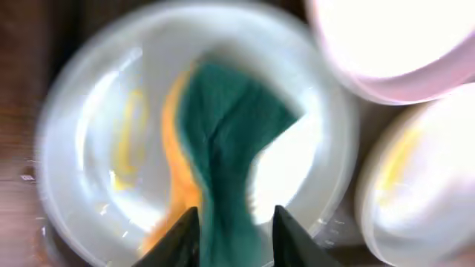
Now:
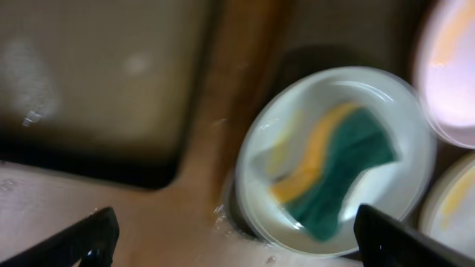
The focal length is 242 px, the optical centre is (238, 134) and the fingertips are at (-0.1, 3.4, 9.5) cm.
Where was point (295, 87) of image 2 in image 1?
[108, 42]
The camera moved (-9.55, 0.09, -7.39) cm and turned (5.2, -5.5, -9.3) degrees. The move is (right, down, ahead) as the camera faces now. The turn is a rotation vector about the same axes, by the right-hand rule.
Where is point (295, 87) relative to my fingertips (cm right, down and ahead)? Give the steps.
Same point in image 1: (108, 42)
Lens distortion: small
Corrected for the turn = (108, 42) rotated by (-5.2, 5.5, 9.3) degrees = (153, 53)
Disparity in x = 153 - 295 = -142 px
Pixels from centre = 153 - 238 = -85 px
Depth = (focal length × move right - pixels from centre × move ahead) / disparity = (242 × (-9.55) - (-85) × (-7.39)) / (-142) = (-2311.1 - 628.15) / (-142) = -2939.25 / (-142) = 20.7 cm
Right of the camera = (x - centre x) × depth / focal length = (295 - 238) × 20.7 / 242 = 4.9 cm
Down from the camera = (y - centre y) × depth / focal length = (87 - 134) × 20.7 / 242 = -4.0 cm
From the fingertips = (right, down, depth) - fingertips = (4.9, -4.0, 20.7) - (-0.1, 3.4, 9.5) = (5.0, -7.4, 11.2) cm
Is that point where the fingertips would close? no
